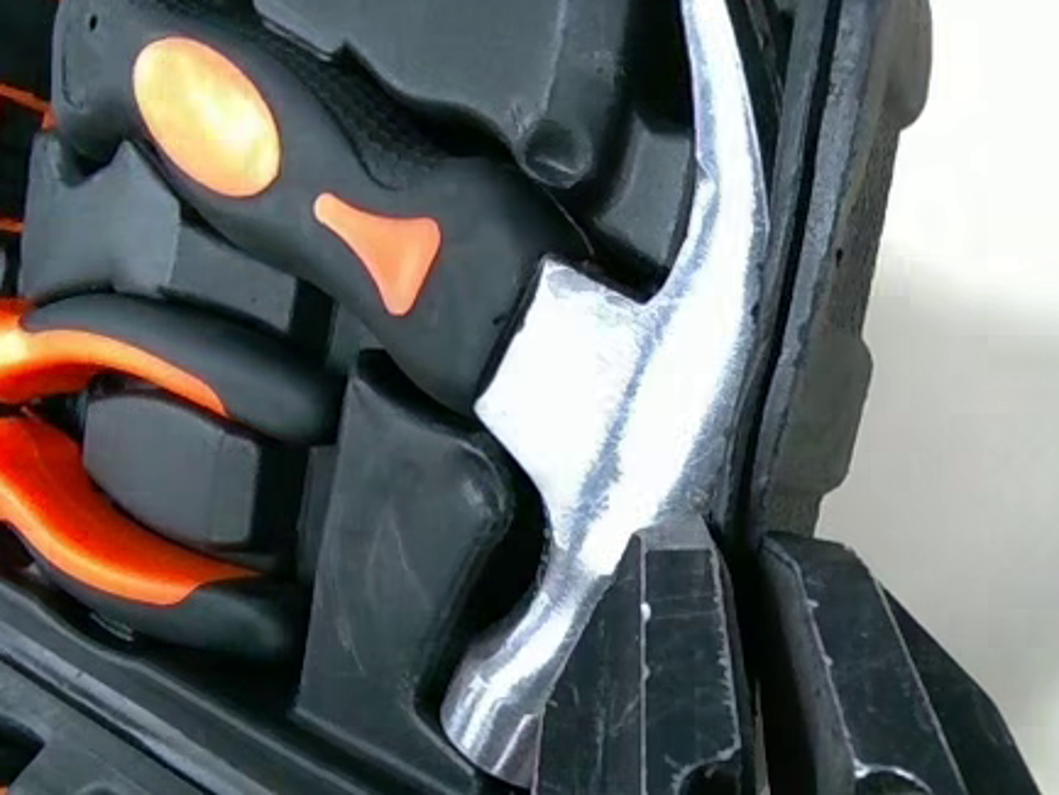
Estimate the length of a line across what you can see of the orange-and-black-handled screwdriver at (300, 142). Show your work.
True span: about 2.9 cm
Opposite edges: (232, 241), (351, 71)
Span in the image = sqrt((351 - 232)^2 + (241 - 71)^2) = 208 px
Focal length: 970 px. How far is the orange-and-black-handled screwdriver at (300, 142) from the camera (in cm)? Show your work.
Depth = focal length * true span / span in the image = 970 * 2.9 / 208 = 13.5 cm
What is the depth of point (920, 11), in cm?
10.9
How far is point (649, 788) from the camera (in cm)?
6.4
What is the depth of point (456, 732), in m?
0.134
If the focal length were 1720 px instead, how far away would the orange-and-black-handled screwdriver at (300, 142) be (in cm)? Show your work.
Depth = focal length * true span / span in the image = 1720 * 2.9 / 208 = 24.0 cm
